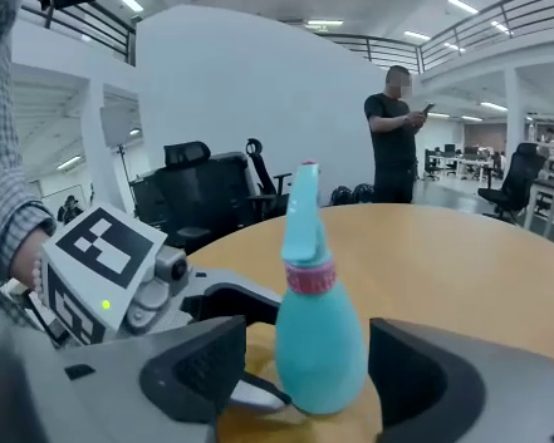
The camera sees the point at 181,279 at a depth of 0.13 m.
Checking the point at 131,272 against the point at 261,62, the farther from the camera turns out to be the point at 261,62.
The photo places the point at 263,72 at a depth of 2.13 m.
The point at 303,151 lies at a distance from the point at 327,138 of about 0.38 m.
The range from the camera to the point at 327,138 is 2.40 m.
The range from the camera to the point at 303,151 is 2.44 m.
